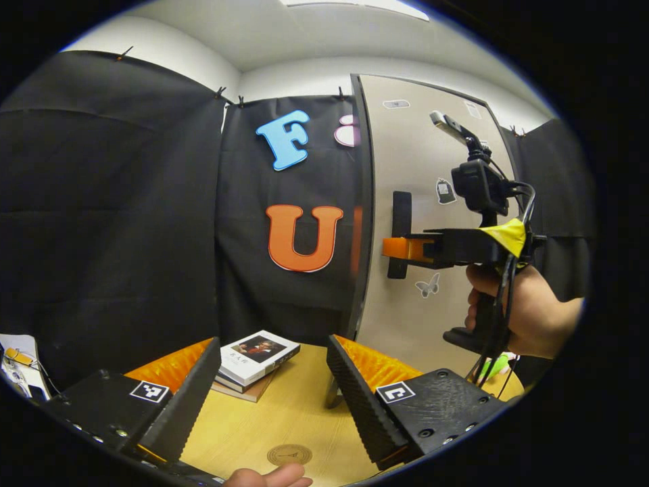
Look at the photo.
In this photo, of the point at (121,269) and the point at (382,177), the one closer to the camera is the point at (382,177).
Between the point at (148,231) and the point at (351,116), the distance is 102.2 centimetres.
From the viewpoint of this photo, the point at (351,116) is 85.8 centimetres away.
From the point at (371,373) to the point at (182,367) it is 10.2 centimetres.
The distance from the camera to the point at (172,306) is 63.7 centimetres.
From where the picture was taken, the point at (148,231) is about 54.9 centimetres away.
